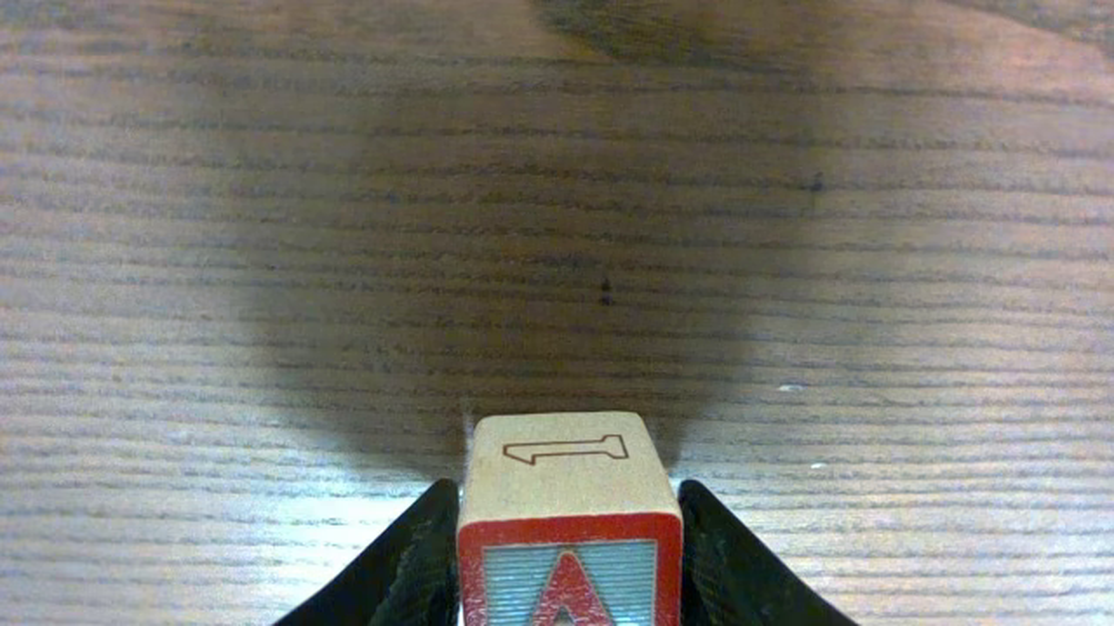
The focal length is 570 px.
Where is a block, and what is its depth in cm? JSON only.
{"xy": [570, 513], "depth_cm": 7.1}
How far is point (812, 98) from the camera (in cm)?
8.8
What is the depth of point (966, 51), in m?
0.09
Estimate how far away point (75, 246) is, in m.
0.09
